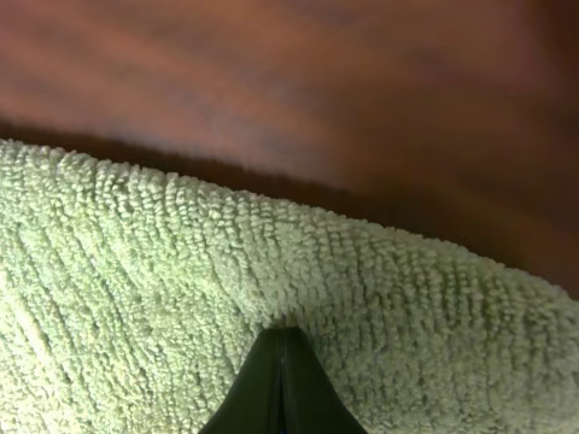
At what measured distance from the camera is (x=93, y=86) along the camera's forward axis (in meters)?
0.093

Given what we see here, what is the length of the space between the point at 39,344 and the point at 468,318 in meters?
0.114

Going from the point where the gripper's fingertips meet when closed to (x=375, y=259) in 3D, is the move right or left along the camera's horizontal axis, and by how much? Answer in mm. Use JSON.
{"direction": "right", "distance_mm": 22}

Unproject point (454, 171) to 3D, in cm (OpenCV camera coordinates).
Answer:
(3.6, -1.0, 8.6)

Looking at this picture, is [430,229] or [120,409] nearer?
[430,229]

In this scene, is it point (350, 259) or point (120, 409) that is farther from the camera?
point (120, 409)

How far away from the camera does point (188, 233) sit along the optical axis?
93mm

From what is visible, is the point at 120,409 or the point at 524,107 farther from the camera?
the point at 120,409

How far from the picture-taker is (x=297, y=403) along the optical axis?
0.061 metres

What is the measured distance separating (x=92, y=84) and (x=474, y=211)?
9.4 cm

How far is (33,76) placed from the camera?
0.094m

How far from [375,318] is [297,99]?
0.176 feet

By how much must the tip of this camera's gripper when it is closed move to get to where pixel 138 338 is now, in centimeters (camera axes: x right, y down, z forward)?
(-3.7, -0.2, 0.9)

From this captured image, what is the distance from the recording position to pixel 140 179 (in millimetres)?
93

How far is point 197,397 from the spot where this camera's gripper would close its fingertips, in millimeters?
28

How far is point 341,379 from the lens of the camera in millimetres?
97

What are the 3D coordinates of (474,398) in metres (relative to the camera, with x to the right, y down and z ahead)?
(0.044, 0.044, 0.095)

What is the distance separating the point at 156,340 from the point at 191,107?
6.1 cm

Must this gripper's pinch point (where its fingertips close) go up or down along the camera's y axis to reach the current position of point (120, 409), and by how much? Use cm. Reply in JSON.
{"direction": "down", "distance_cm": 2.1}

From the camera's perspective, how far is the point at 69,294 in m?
0.104

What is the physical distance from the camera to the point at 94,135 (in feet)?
0.311

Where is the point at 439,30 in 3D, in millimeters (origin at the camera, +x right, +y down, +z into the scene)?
(31, -39, 82)

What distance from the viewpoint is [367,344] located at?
0.093 meters
